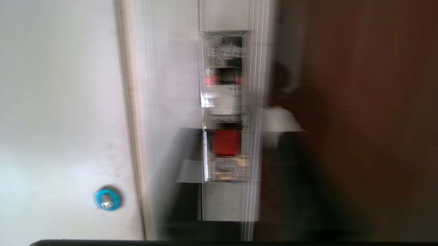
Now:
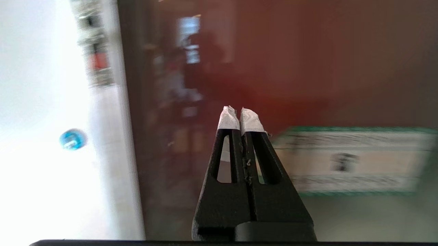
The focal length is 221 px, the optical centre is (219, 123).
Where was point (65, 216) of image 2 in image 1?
out of view
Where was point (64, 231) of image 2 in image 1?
out of view
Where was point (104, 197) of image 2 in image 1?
out of view
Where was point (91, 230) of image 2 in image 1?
out of view
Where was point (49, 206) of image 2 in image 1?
out of view
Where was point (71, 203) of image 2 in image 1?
out of view
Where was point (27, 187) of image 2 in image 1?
out of view
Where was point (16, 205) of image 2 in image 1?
out of view
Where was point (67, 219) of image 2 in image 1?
out of view
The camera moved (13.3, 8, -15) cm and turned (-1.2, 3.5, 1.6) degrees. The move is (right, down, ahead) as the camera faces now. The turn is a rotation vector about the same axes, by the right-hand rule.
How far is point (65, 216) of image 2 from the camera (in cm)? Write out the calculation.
Same point in image 1: out of view, so can't triangulate
Estimated depth ~ 59.9 cm
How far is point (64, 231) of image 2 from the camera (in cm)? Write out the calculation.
Same point in image 1: out of view, so can't triangulate
Estimated depth ~ 61.5 cm
